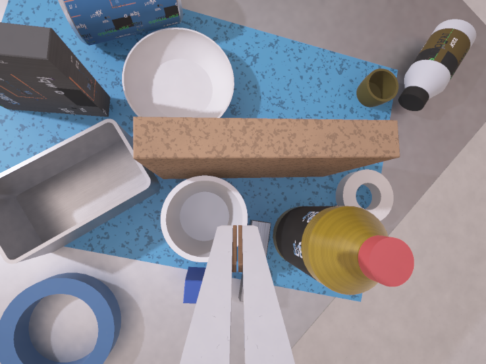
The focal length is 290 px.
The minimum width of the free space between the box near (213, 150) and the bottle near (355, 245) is 0.04 meters.
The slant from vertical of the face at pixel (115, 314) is 1 deg.
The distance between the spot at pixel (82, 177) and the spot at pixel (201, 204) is 0.13 meters.
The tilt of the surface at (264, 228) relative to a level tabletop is 0 deg.
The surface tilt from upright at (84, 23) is 28 deg.
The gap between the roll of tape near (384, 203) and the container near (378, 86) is 0.08 meters.
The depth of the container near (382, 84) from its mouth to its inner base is 0.03 meters.
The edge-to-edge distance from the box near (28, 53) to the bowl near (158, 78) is 0.02 meters.
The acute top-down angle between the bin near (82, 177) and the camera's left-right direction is 31 deg.
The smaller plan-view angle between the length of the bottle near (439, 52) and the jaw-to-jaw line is 55 deg.
